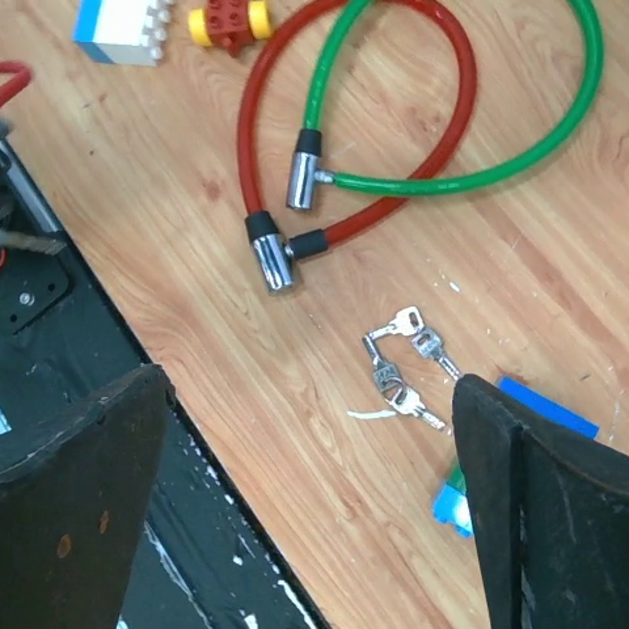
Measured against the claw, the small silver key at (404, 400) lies right.
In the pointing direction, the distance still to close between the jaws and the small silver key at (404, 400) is 0.120 metres.
